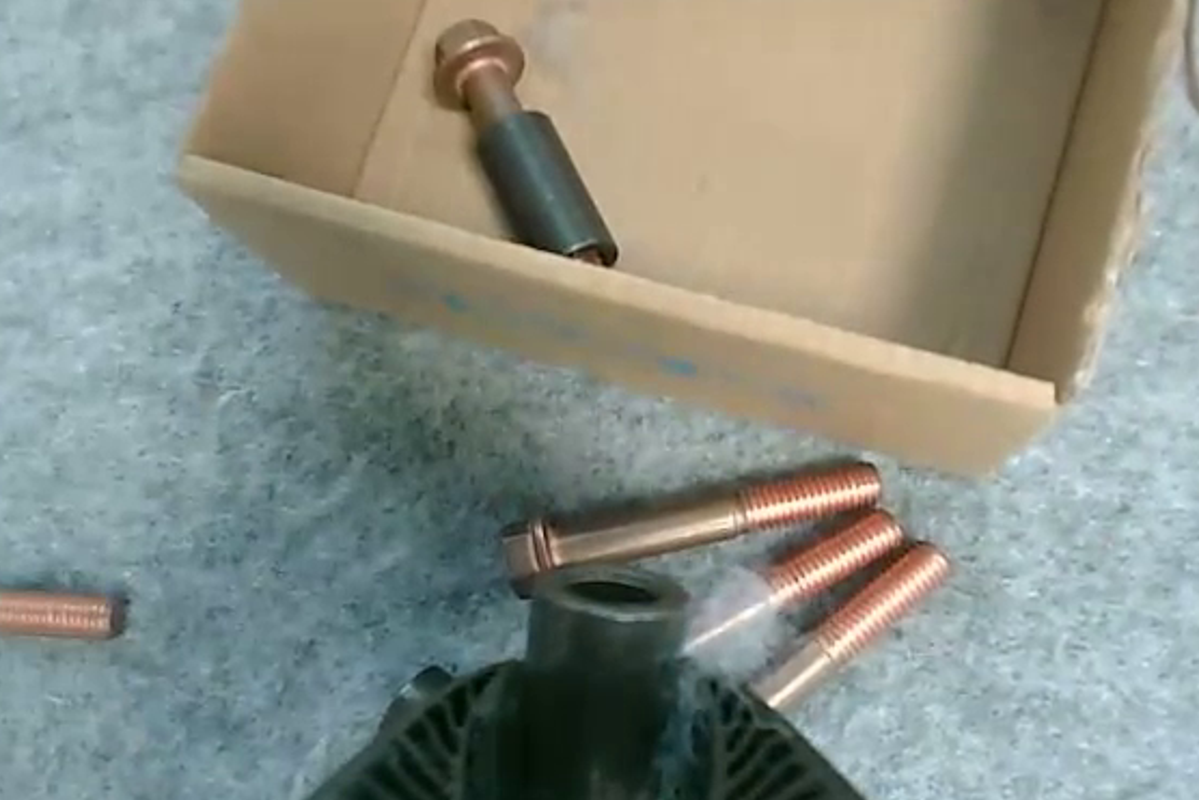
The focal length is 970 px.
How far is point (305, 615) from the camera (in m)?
0.204
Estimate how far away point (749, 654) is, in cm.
19.2
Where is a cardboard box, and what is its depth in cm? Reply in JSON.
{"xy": [645, 341], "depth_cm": 16.7}
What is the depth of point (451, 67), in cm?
20.5
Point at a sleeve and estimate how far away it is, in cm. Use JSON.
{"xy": [604, 619], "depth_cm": 11.1}
